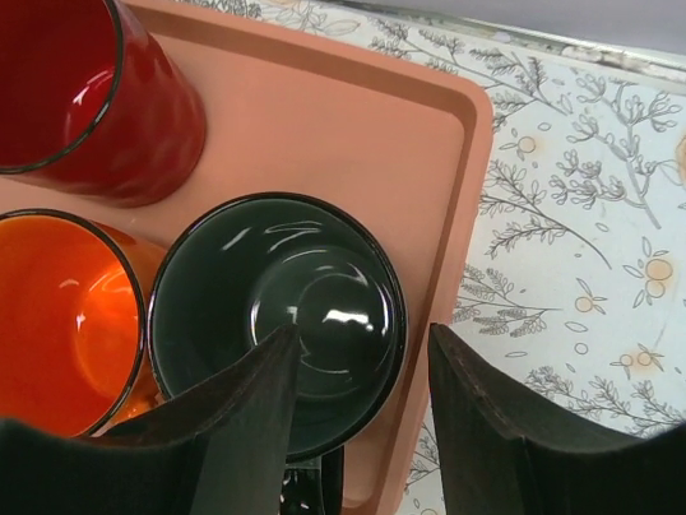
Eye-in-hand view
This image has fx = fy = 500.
Input: Drawing a vertical line through the dark green cup at x=272, y=259, how many of the orange cup at x=54, y=283 and the dark green cup at x=272, y=259 lie strictly to its left in the picture: none or one?
Output: one
Input: Which way would a fan aimed from the orange cup at x=54, y=283 at the dark green cup at x=272, y=259 push the air, right or left as seen by the camera?
Output: right
